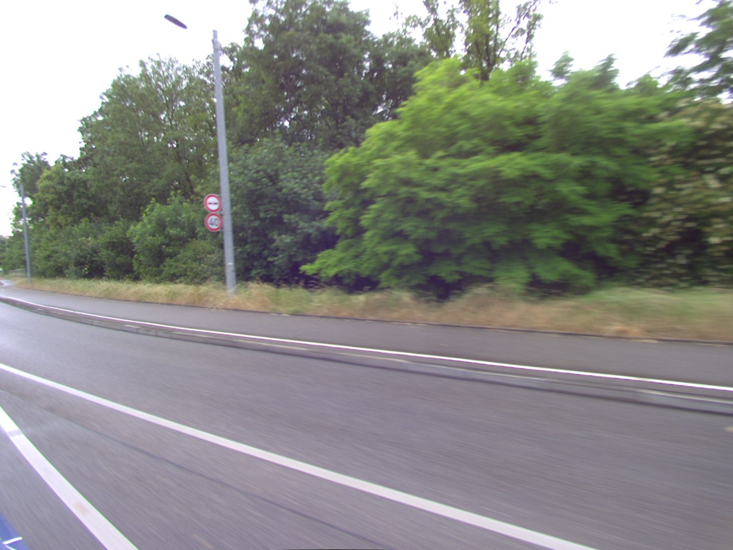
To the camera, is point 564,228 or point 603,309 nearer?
point 603,309

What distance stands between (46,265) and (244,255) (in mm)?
31638

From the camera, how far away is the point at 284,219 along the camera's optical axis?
52.5 feet

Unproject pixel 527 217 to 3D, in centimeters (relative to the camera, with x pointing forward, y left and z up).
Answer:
(1152, -395, 138)

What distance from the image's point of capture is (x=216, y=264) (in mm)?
19802

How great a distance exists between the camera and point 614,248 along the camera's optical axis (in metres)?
10.9

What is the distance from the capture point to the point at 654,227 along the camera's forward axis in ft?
36.1

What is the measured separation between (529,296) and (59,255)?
33.3 m

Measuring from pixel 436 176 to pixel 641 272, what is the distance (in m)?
6.16

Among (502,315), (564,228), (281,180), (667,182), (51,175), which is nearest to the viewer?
(502,315)

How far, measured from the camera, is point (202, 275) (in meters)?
20.3

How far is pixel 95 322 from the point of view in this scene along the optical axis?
1325 cm

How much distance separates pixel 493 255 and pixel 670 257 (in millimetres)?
4167

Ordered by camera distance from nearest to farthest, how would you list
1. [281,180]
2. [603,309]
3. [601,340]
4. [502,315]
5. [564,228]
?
[601,340], [603,309], [502,315], [564,228], [281,180]

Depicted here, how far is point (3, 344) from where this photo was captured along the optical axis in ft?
31.9

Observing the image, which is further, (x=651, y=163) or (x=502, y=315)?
(x=651, y=163)

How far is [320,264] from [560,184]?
9.18m

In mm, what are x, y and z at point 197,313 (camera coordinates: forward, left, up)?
(14299, 5401, -1207)

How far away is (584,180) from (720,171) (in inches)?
132

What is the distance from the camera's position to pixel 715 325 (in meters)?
7.60

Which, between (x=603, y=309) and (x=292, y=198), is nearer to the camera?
(x=603, y=309)

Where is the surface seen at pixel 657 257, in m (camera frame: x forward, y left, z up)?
(11.96, -7.28, 0.42)

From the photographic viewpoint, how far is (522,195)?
32.4 feet
